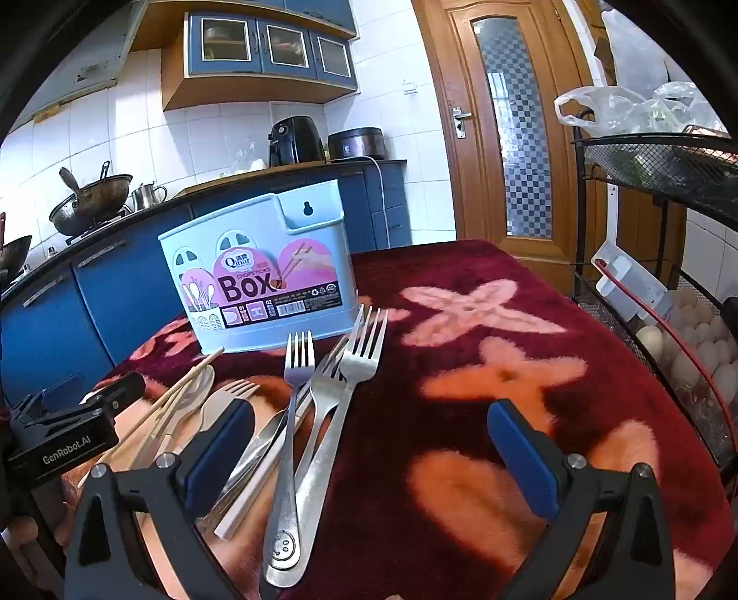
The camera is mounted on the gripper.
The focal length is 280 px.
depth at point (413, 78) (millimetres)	1138
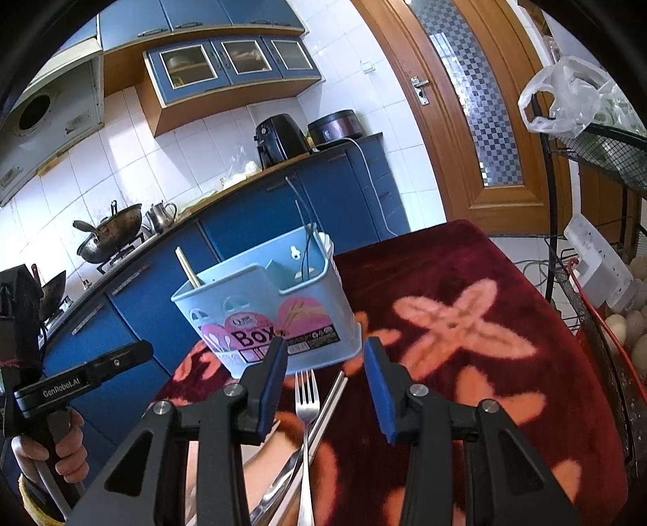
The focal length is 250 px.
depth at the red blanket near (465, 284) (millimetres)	280
